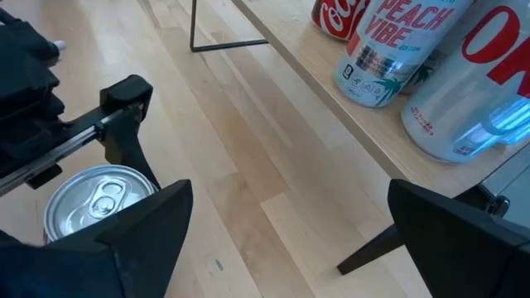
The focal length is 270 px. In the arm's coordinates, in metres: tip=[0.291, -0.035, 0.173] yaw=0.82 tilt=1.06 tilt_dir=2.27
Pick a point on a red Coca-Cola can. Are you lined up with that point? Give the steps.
Red Coca-Cola can: at (337, 13)
Spot straight below the gripper: (234, 289)
Offset right in the picture: about 0.064 m
Offset up in the picture: about 0.214 m
Picture right, in the arm's axes = (cos(yaw), sin(yaw)) = (cos(0.82), sin(0.82)) = (0.682, 0.731)
Picture up, in the arm's axes = (-sin(yaw), cos(yaw)) = (-0.731, 0.682)
Move = offset right * picture right + offset up * picture up = 0.064 * (0.682, 0.731) + 0.214 * (-0.731, 0.682) = (-0.113, 0.193) m
New position = tip + move = (0.291, -0.035) + (-0.113, 0.193) = (0.178, 0.158) m
Distance to move = sqrt((-0.113)^2 + 0.193^2) = 0.224 m
Lined up (within 0.02 m)? 0.224 >= 0.02, so no
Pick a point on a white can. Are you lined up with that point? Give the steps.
White can: at (403, 26)
Spot straight below the gripper: (234, 289)
Offset right in the picture: about 0.076 m
Offset up in the picture: about 0.117 m
Picture right, in the arm's axes = (cos(yaw), sin(yaw)) = (cos(0.82), sin(0.82)) = (0.682, 0.731)
Picture up, in the arm's axes = (-sin(yaw), cos(yaw)) = (-0.731, 0.682)
Move = offset right * picture right + offset up * picture up = 0.076 * (0.682, 0.731) + 0.117 * (-0.731, 0.682) = (-0.034, 0.135) m
New position = tip + move = (0.291, -0.035) + (-0.034, 0.135) = (0.257, 0.100) m
Distance to move = sqrt((-0.034)^2 + 0.135^2) = 0.139 m
Lined up (within 0.02 m)? 0.139 >= 0.02, so no
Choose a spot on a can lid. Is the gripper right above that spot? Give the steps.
Can lid: at (108, 187)
Spot straight below the gripper: (234, 289)
Offset right in the picture: about -0.091 m
Offset up in the picture: about 0.024 m
Picture right, in the arm's axes = (cos(yaw), sin(yaw)) = (cos(0.82), sin(0.82)) = (0.682, 0.731)
Picture up, in the arm's axes = (-sin(yaw), cos(yaw)) = (-0.731, 0.682)
Move = offset right * picture right + offset up * picture up = -0.091 * (0.682, 0.731) + 0.024 * (-0.731, 0.682) = (-0.080, -0.050) m
New position = tip + move = (0.291, -0.035) + (-0.080, -0.050) = (0.211, -0.085) m
Distance to move = sqrt((-0.080)^2 + (-0.050)^2) = 0.094 m
Lined up (within 0.02 m)? 0.094 >= 0.02, so no
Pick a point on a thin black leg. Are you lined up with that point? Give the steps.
Thin black leg: at (240, 44)
Spot straight below the gripper: (234, 289)
Offset right in the picture: about -0.020 m (measured in the arm's xy plane; from this camera angle, the point appears right of the landing spot)
Offset up in the picture: about 0.412 m
Picture right, in the arm's axes = (cos(yaw), sin(yaw)) = (cos(0.82), sin(0.82)) = (0.682, 0.731)
Picture up, in the arm's axes = (-sin(yaw), cos(yaw)) = (-0.731, 0.682)
Move = offset right * picture right + offset up * picture up = -0.020 * (0.682, 0.731) + 0.412 * (-0.731, 0.682) = (-0.315, 0.266) m
New position = tip + move = (0.291, -0.035) + (-0.315, 0.266) = (-0.024, 0.231) m
Distance to move = sqrt((-0.315)^2 + 0.266^2) = 0.412 m
Lined up (within 0.02 m)? 0.412 >= 0.02, so no
